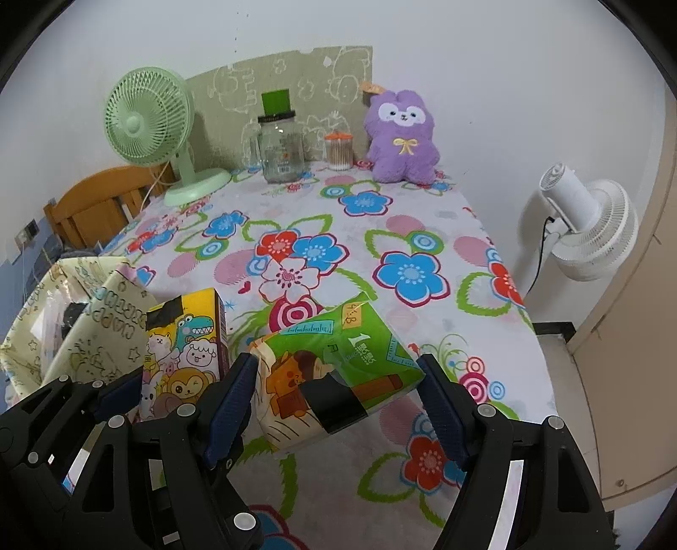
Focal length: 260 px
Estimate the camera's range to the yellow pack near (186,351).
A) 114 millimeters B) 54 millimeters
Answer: A) 114 millimeters
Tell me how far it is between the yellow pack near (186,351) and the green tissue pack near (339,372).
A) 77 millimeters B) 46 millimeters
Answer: A) 77 millimeters
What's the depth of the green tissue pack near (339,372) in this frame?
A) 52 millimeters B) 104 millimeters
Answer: B) 104 millimeters
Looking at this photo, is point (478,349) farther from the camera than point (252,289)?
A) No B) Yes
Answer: A) No
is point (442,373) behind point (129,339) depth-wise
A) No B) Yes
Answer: A) No
